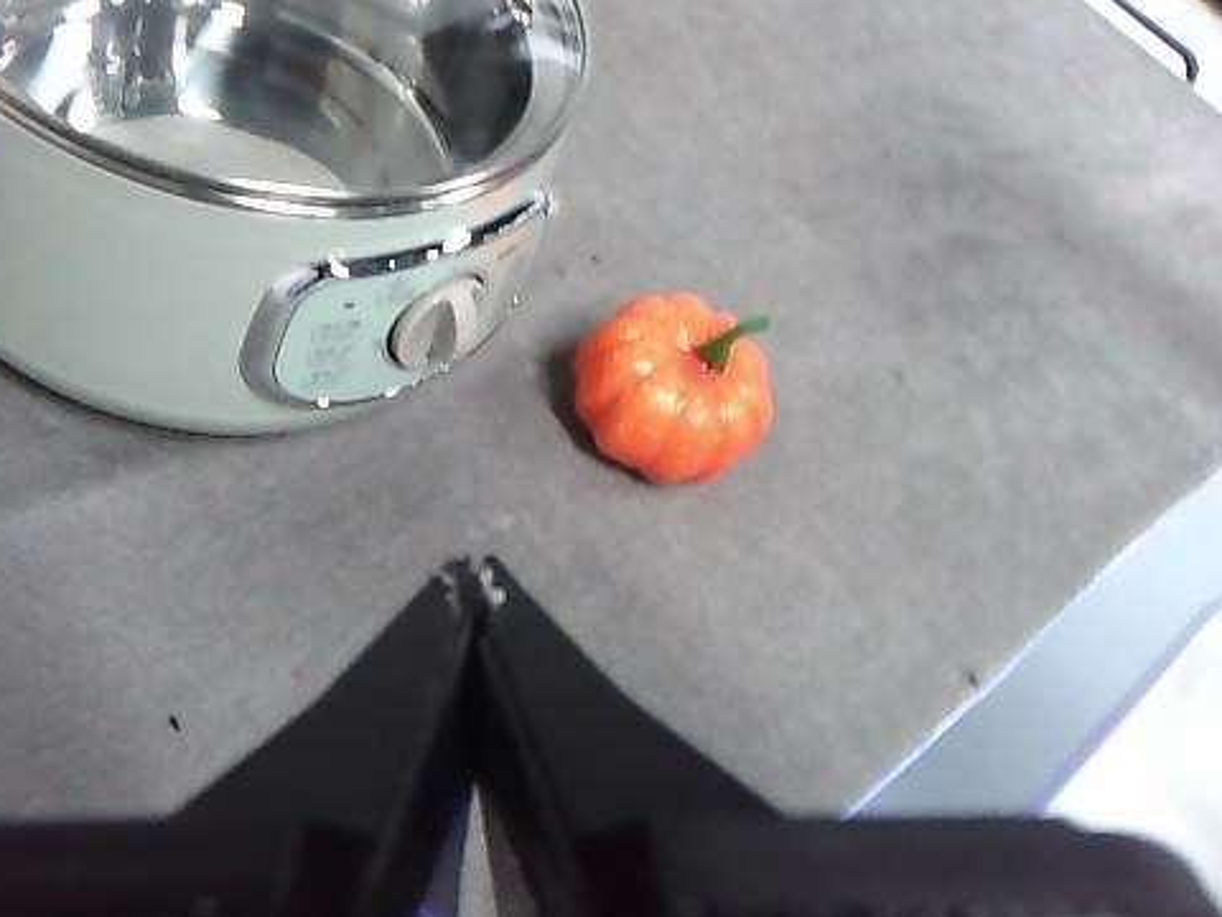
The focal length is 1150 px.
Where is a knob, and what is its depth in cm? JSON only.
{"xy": [439, 324], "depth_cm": 40.9}
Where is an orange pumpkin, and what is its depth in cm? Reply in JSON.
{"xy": [675, 406], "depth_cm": 46.3}
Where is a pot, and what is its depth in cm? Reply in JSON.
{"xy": [230, 67], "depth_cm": 50.0}
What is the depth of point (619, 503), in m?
0.484
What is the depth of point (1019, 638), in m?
0.502
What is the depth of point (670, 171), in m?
0.631
